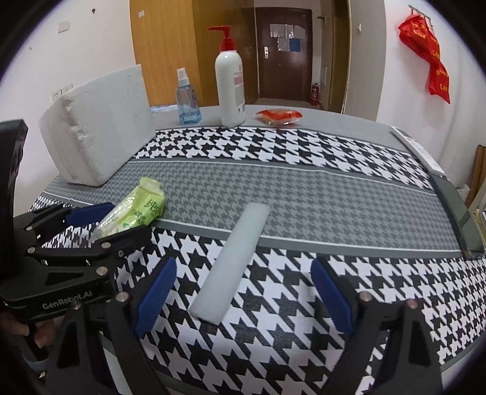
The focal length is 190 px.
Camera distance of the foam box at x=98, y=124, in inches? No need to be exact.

It's 8 inches away.

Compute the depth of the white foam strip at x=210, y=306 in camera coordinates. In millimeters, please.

Roughly 105 millimeters from the viewpoint.

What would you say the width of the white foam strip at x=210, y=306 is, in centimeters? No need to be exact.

2 centimeters wide.

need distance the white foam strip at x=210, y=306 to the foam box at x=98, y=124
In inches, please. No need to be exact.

Approximately 11 inches.

